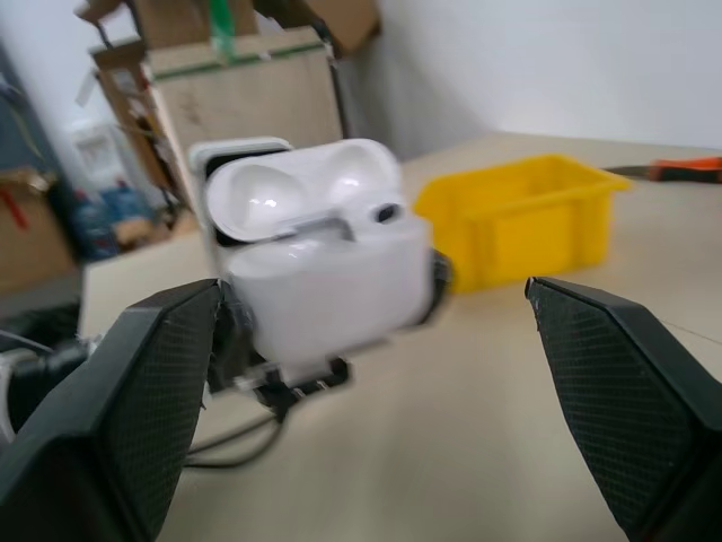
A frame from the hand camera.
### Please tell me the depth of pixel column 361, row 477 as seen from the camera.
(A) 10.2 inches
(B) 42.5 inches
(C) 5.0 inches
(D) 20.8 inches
A

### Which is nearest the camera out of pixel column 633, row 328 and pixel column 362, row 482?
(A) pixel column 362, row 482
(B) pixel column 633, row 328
B

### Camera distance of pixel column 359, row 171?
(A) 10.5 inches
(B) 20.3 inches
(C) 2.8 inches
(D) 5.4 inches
D

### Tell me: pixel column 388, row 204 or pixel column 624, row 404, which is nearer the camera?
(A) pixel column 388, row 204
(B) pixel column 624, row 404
B

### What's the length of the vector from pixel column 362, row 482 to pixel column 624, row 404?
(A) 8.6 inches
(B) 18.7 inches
A

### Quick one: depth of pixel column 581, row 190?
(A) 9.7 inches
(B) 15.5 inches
B

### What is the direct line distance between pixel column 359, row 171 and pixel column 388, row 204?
0.6 inches.

